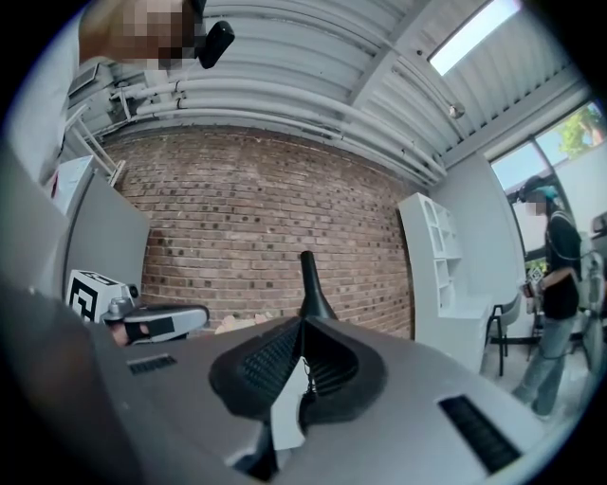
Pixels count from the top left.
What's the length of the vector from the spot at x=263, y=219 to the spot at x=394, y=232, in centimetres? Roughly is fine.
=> About 128 centimetres
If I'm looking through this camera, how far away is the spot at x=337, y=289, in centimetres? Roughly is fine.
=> About 97 centimetres
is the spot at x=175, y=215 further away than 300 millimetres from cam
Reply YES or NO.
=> YES
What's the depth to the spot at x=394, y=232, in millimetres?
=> About 1342 millimetres
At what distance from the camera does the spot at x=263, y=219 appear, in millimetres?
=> About 925 millimetres
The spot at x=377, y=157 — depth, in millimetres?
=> About 1582 millimetres
